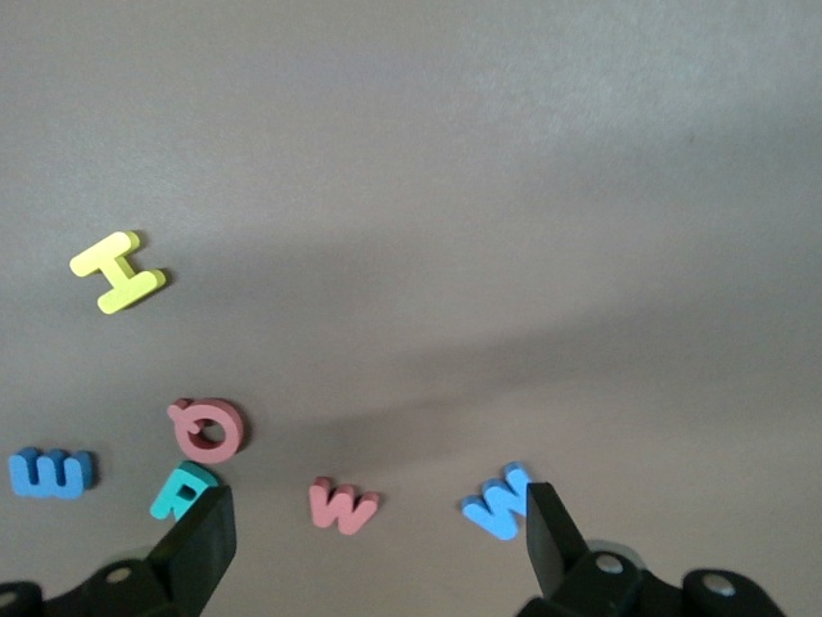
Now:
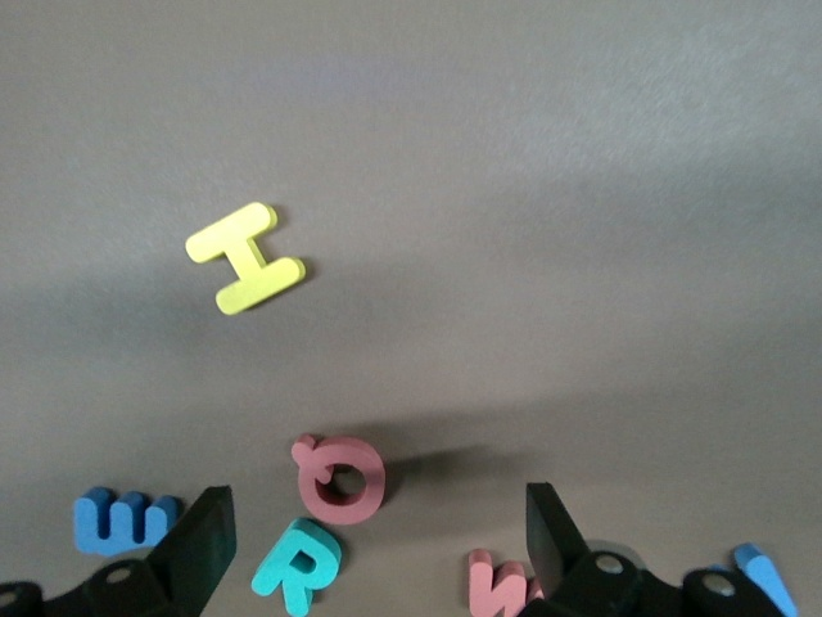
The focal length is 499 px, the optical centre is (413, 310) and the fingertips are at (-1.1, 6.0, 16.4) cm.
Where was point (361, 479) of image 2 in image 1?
[223, 430]
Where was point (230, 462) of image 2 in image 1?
[128, 421]
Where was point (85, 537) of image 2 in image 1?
[20, 485]
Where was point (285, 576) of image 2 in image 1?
[174, 504]
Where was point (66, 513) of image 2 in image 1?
[2, 467]
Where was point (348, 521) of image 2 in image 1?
[214, 460]
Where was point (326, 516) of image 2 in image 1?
[198, 457]
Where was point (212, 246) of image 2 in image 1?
[90, 264]
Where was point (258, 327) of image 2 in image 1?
[136, 321]
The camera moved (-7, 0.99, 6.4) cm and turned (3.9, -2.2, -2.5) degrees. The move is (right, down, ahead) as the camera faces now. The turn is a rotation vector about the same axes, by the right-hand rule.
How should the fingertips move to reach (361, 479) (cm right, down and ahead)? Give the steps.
In image 1: (223, 430)
Lens distortion: small
Without the rotation = (223, 430) rotated by (-3.9, 2.2, 2.5) degrees = (236, 457)
Disparity in x = 236 - 361 = -125 px
Pixels from centre = 236 - 413 = -177 px
Depth = (focal length · move right - pixels from centre · move ahead) / disparity = (499 · (-7) - (-177) · 6.4) / (-125) = (-3493 - (-1132.8)) / (-125) = -2360.2 / (-125) = 18.9 cm
Right of the camera = (x - centre x) · depth / focal length = (361 - 413) · 18.9 / 499 = -2.0 cm
Down from the camera = (y - centre y) · depth / focal length = (479 - 310) · 18.9 / 499 = 6.4 cm
From the fingertips = (right, down, depth) - fingertips = (-2.0, 6.4, 18.9) - (-1.1, 6.0, 16.4) = (-0.9, 0.4, 2.5) cm
Is that point where the fingertips would close? no
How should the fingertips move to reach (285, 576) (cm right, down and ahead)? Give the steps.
In image 1: (174, 504)
Lens distortion: small
Without the rotation = (174, 504) rotated by (-3.9, 2.2, 2.5) degrees = (182, 530)
Disparity in x = 182 - 285 = -103 px
Pixels from centre = 182 - 413 = -231 px
Depth = (focal length · move right - pixels from centre · move ahead) / disparity = (499 · (-7) - (-231) · 6.4) / (-103) = (-3493 - (-1478.4)) / (-103) = -2014.6 / (-103) = 19.6 cm
Right of the camera = (x - centre x) · depth / focal length = (285 - 413) · 19.6 / 499 = -5.0 cm
Down from the camera = (y - centre y) · depth / focal length = (576 - 310) · 19.6 / 499 = 10.4 cm
From the fingertips = (right, down, depth) - fingertips = (-5.0, 10.4, 19.6) - (-1.1, 6.0, 16.4) = (-3.9, 4.4, 3.2) cm
Is that point where the fingertips would close? no
